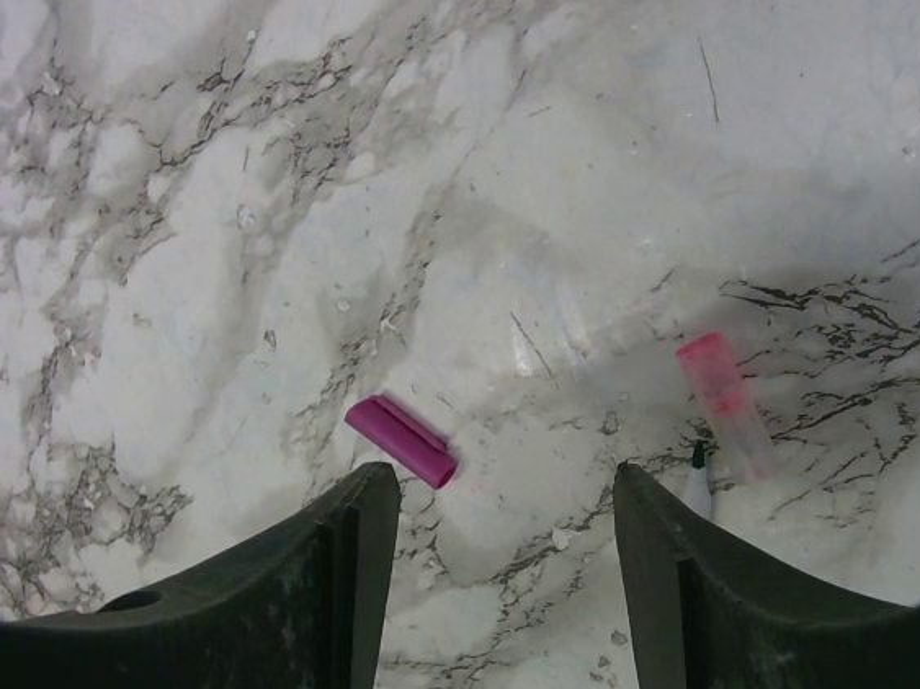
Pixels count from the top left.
- Should the pale pink cap near (x=721, y=395) be slid right or left to be centred horizontally, assuming the camera doesn't move?
- Left.
- The location of the magenta cap near (x=402, y=441): how do I move the pale pink cap near (x=721, y=395) there, using the camera's left/right, up/down and forward/back?
- Left 0.093 m, down 0.015 m, forward 0.046 m.
